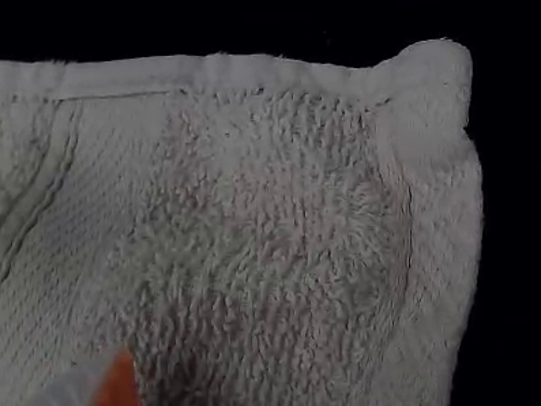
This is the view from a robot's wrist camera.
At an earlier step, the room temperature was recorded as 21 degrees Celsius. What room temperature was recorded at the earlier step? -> 21 degrees Celsius
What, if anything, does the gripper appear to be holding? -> The gripper does not appear to be holding anything.
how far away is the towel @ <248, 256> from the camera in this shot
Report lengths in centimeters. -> 12.9
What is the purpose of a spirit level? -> A spirit level is used to check whether a surface is horizontal or vertical.
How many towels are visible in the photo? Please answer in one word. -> One
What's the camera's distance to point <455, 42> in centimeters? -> 12.6
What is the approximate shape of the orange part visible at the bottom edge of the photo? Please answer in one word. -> Triangular
